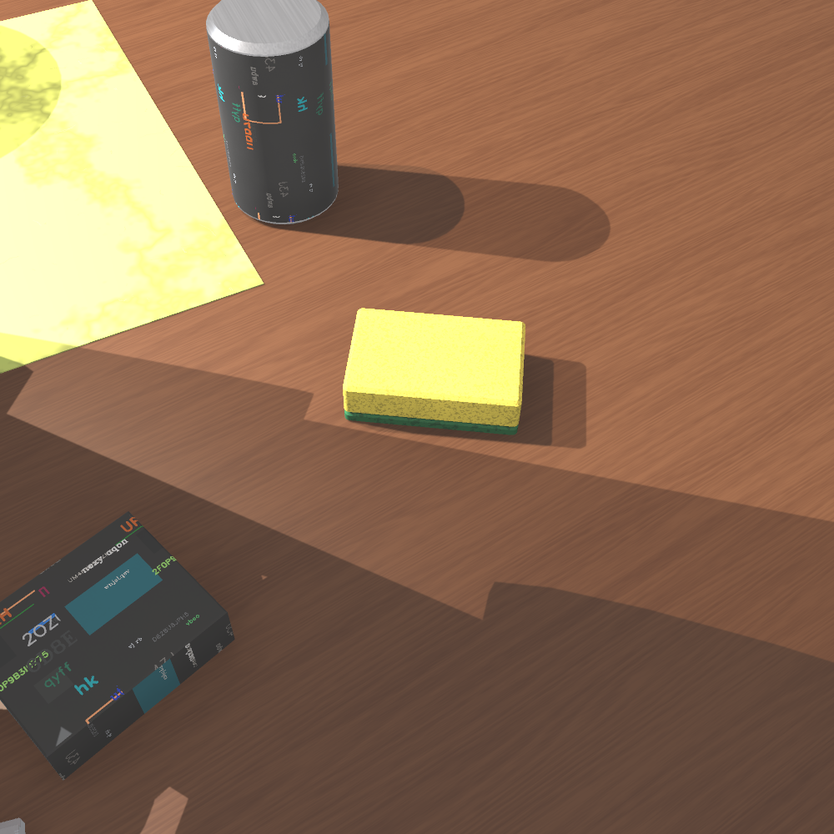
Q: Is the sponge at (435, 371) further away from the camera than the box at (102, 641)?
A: Yes
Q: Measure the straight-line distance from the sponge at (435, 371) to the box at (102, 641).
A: 21cm
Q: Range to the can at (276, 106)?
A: 55cm
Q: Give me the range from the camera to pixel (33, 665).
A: 41cm
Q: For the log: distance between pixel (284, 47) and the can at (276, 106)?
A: 3cm
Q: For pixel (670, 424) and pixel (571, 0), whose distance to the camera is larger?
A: Pixel (571, 0)
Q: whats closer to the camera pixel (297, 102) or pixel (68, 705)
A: Pixel (68, 705)
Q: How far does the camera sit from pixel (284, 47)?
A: 53cm
